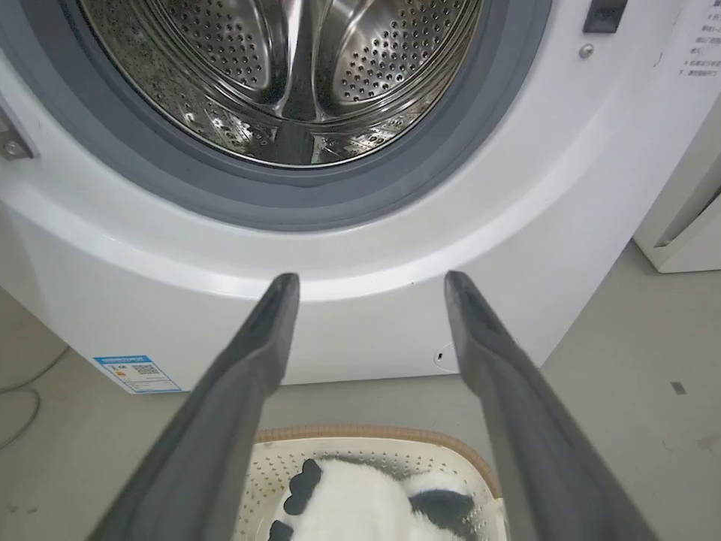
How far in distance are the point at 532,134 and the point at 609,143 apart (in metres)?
0.056

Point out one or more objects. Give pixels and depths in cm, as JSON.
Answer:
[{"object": "plush toy", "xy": [368, 503], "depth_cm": 35.5}]

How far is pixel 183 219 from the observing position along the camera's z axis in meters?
0.331

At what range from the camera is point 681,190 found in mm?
582

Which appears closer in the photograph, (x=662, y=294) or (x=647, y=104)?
(x=647, y=104)

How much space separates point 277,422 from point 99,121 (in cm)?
43.3

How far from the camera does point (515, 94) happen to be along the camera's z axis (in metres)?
0.252

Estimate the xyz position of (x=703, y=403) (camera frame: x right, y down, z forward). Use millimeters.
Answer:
(515, 201, 511)

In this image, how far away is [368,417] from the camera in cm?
53.1

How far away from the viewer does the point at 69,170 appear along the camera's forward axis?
290 mm

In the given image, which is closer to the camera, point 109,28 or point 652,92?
point 652,92

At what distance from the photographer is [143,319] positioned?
406mm

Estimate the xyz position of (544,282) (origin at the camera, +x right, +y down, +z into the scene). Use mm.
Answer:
(194, 14, 377)

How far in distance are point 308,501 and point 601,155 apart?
401 millimetres

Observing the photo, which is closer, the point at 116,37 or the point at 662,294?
the point at 116,37

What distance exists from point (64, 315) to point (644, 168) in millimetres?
570

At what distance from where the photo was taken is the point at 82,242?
0.325 m

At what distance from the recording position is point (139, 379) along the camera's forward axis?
516 mm
